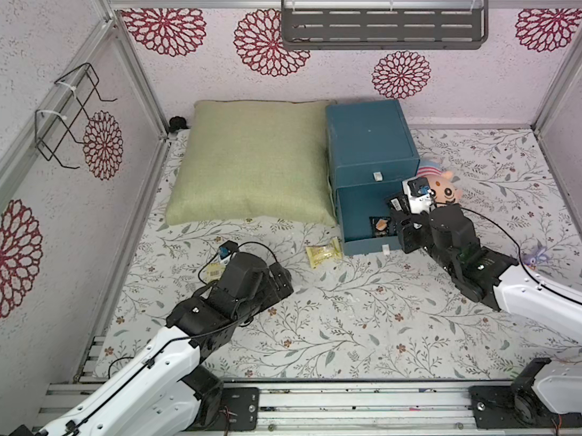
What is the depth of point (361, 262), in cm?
95.6
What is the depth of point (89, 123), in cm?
91.9
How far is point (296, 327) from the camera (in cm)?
85.6
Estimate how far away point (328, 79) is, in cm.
115.7
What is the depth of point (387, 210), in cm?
85.1
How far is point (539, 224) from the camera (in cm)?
102.5
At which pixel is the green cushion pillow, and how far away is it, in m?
(282, 171), 0.976 m
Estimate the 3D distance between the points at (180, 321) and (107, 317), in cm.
44.2
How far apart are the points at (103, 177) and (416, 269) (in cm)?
79.3
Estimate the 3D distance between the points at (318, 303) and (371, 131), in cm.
40.9
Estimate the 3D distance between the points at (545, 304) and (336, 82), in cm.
82.0
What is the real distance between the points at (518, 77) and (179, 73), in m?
0.980
